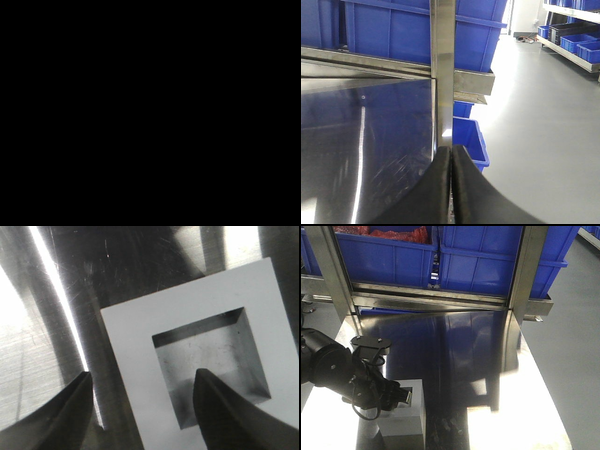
Query: Estimate the true distance between the scratched tabletop @ (x=42, y=334) and pixel (x=22, y=386).
Result: 44 millimeters.
Query: Estimate the true distance between pixel (x=213, y=242) and the square pocket @ (x=210, y=347).
Result: 96 millimeters.
Query: Estimate the true distance between pixel (x=88, y=405) and pixel (x=234, y=393).
Result: 64 millimeters.
